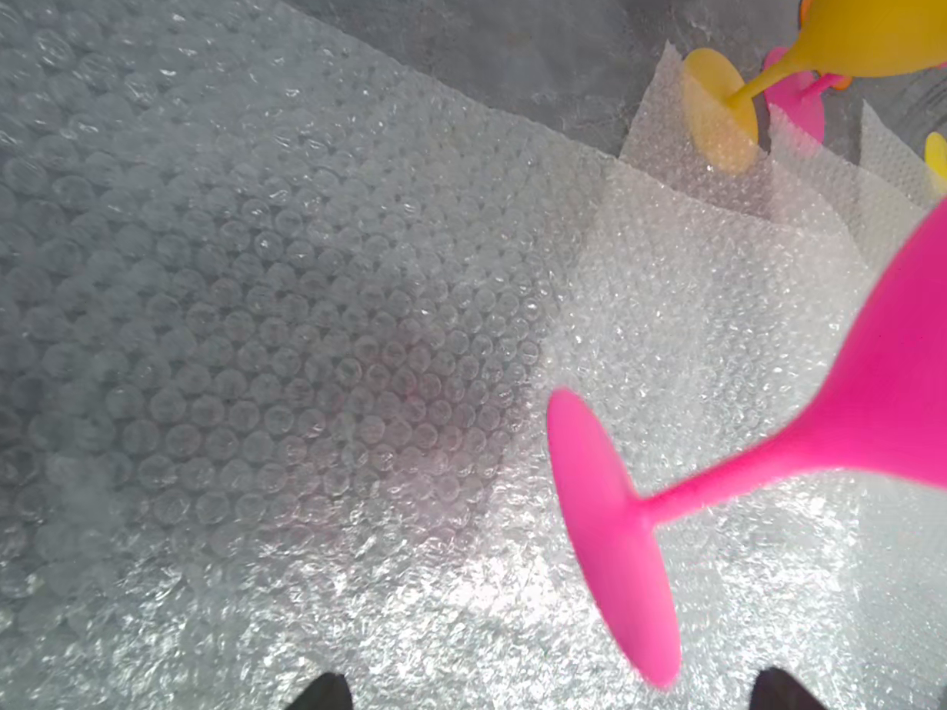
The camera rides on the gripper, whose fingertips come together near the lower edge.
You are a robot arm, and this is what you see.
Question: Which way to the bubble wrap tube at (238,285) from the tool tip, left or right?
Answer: Left

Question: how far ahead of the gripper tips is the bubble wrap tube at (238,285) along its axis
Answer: Roughly 4.2 inches

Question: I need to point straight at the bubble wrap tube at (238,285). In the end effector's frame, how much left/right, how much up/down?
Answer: 4.0 inches to the left; 1.7 inches up

